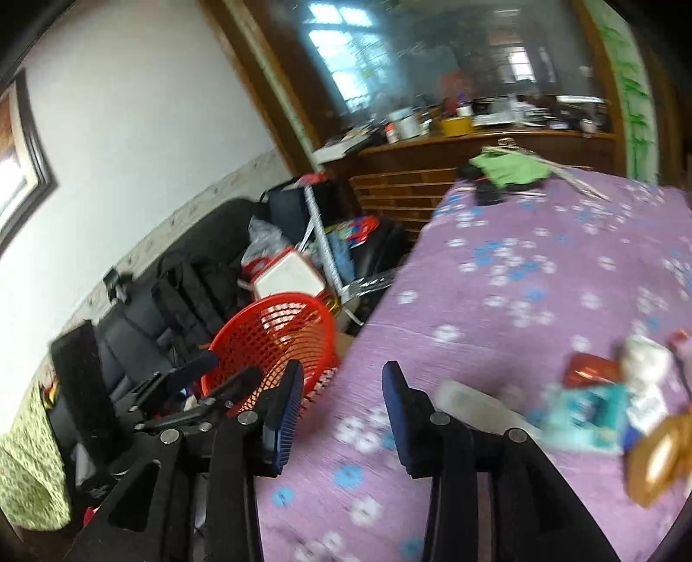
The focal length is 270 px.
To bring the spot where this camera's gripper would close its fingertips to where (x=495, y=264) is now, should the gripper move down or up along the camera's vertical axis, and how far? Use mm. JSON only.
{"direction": "up", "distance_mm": 85}

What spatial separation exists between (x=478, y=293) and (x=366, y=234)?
754 mm

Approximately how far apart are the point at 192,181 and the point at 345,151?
33.18 inches

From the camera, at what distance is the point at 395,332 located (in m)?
0.31

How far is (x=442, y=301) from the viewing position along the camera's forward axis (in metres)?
0.32

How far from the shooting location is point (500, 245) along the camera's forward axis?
35.2cm

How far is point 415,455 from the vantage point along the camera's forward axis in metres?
0.07

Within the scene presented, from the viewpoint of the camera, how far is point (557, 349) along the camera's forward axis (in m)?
0.20

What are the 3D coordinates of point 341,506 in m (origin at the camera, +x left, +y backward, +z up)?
(0.000, -0.183, -0.185)

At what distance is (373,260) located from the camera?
98.1 centimetres

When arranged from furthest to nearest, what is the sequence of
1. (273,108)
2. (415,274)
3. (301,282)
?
(273,108), (301,282), (415,274)

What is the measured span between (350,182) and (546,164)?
2.896 ft

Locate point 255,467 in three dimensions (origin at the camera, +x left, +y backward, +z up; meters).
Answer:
(0.025, -0.062, -0.049)

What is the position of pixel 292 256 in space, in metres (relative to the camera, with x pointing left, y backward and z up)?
(0.178, -0.952, 0.154)

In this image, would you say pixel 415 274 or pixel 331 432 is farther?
pixel 415 274

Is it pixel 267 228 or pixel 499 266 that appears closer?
pixel 499 266

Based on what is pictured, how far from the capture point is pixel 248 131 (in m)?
1.31

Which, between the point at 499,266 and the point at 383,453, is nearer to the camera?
the point at 383,453

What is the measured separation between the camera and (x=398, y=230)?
1070 mm

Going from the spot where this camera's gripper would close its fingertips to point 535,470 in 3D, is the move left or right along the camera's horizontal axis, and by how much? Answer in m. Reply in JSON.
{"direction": "right", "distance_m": 0.057}

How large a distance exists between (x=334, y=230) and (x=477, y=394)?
1.05 meters

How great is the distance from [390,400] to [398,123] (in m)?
1.00

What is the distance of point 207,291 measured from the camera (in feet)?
2.58

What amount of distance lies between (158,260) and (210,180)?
0.53 m

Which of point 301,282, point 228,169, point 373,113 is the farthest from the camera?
point 228,169

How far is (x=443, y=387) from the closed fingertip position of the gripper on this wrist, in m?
0.14

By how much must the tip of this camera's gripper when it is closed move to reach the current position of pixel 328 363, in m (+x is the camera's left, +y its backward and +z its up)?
(0.016, -0.164, -0.037)
